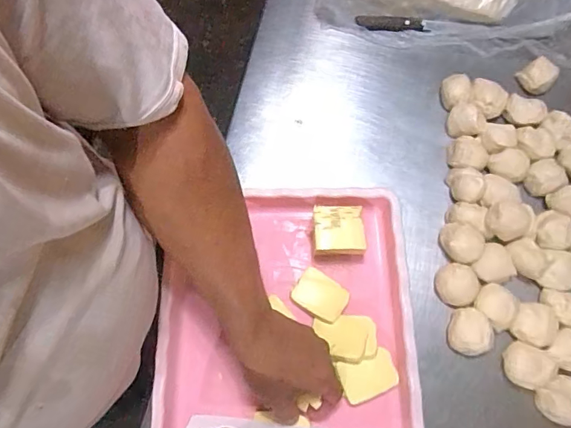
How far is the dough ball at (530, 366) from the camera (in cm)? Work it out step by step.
Endpoints: (502, 355), (556, 376)
True span ~ 6.3 cm
Span in the image = sqrt((556 - 502)**2 + (376 - 355)**2) = 58 px
Focal length ~ 450 px
Distance from the camera = focal length * true span / span in the image = 450 * 6.3 / 58 = 48.9 cm
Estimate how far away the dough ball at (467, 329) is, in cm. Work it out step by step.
Endpoints: (470, 306), (470, 357)
True span ~ 5.6 cm
Span in the image = 357 - 306 = 51 px
Distance from the camera = focal length * true span / span in the image = 450 * 5.6 / 51 = 49.4 cm
